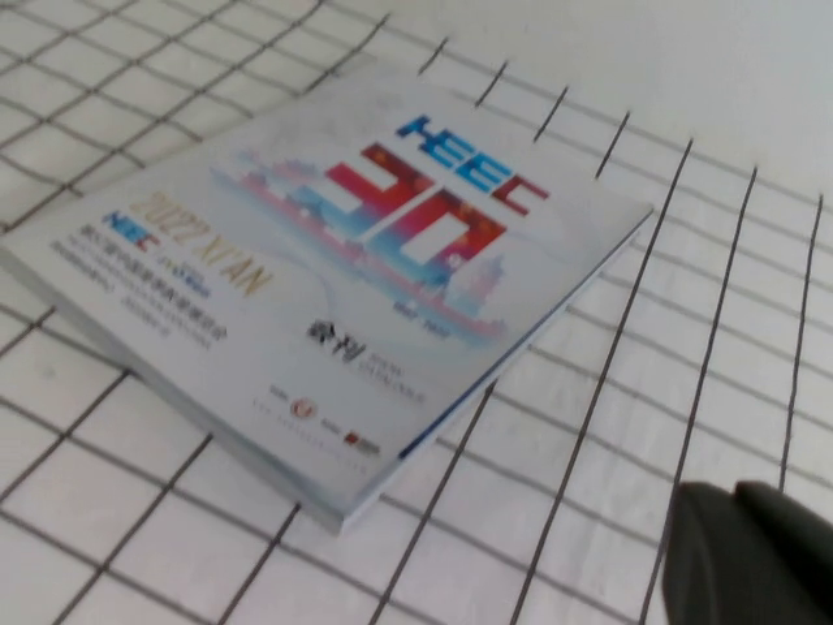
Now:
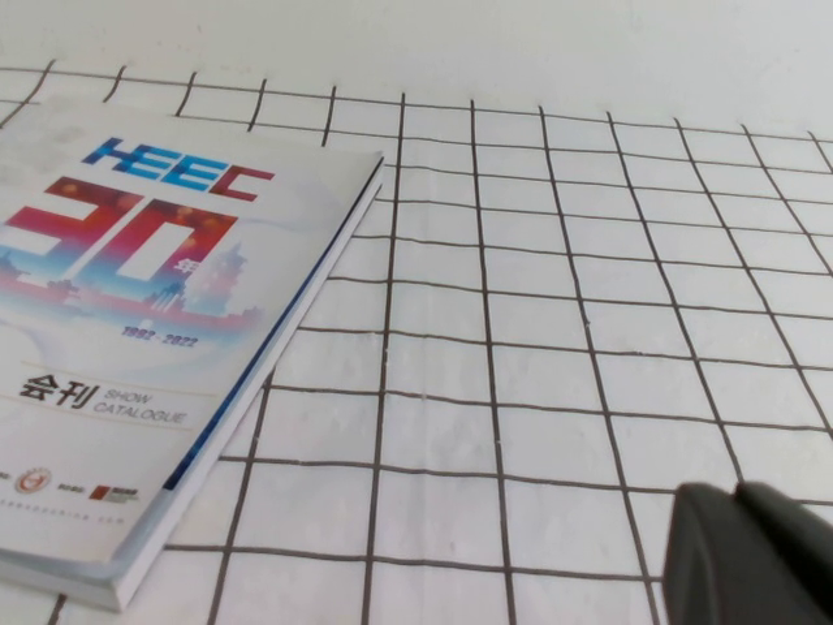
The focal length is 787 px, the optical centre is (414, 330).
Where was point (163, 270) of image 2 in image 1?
[436, 259]
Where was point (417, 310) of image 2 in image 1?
[636, 366]
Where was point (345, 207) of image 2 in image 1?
[602, 247]
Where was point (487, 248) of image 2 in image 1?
[720, 327]
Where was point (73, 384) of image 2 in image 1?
[347, 338]
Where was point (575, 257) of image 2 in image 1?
[801, 366]
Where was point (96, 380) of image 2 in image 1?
[365, 342]
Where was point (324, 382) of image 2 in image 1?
[537, 405]
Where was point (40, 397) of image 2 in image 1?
[321, 341]
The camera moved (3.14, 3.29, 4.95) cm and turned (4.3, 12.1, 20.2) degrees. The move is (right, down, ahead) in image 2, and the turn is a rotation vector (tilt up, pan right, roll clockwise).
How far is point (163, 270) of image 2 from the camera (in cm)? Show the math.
Match in image 1: (436, 259)
Lens distortion: small
Without the rotation = (436, 259) rotated by (-4.3, -12.1, -20.2) degrees = (256, 343)
Parallax in x = 256 - 163 = 93 px
Pixels from centre = 256 - 414 = -158 px
Depth = (focal length × move right - pixels from centre × move ahead) / parallax = (787 × 3.14 - (-158) × 4.95) / 93 = (2471.18 - (-782.1)) / 93 = 3253.28 / 93 = 35.0 cm
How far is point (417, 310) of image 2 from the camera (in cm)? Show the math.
Match in image 1: (636, 366)
Lens distortion: small
Without the rotation = (636, 366) rotated by (-4.3, -12.1, -20.2) degrees = (477, 374)
Parallax in y = 374 - 310 = 64 px
Pixels from centre = 374 - 330 = 44 px
Depth = (focal length × move down - pixels from centre × move ahead) / parallax = (787 × 3.29 - 44 × 4.95) / 64 = (2589.23 - 217.8) / 64 = 2371.43 / 64 = 37.1 cm
